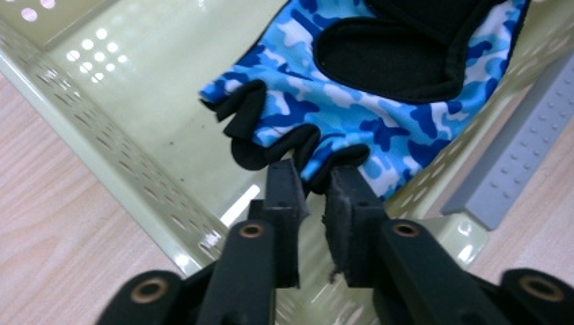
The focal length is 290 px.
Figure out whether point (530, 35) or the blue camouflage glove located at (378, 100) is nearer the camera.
blue camouflage glove located at (378, 100)
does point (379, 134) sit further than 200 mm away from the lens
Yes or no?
No
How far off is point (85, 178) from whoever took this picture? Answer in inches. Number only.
7.3
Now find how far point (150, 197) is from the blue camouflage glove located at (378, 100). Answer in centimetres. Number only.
8.6
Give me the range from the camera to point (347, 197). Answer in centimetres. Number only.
7.4
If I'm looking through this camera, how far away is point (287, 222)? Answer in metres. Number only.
0.071
